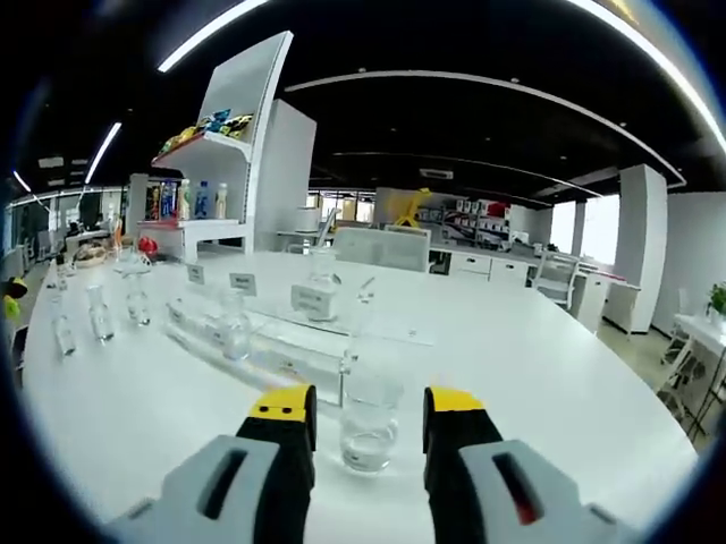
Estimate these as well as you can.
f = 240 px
> What depth does the camera see pixel (344, 304) at? (in centimetres) Round it. Answer in JSON.
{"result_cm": 26}
> What depth does the camera see pixel (542, 214) at? (in centimetres) Round it. Answer in JSON.
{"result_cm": 454}
> What depth does the camera see pixel (357, 237) at? (in centimetres) Round it. Answer in JSON.
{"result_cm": 112}
> What depth does the camera see pixel (255, 295) at? (in centimetres) Round it. Answer in JSON.
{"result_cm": 28}
> What depth does the camera see pixel (407, 219) at? (in centimetres) Round it. Answer in JSON.
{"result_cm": 251}
> What depth does the camera see pixel (463, 312) at? (in centimetres) Round it. Answer in JSON.
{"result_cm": 55}
> How far back from the lens is pixel (545, 176)? (in centimetres) Round it. Answer in JSON.
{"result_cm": 375}
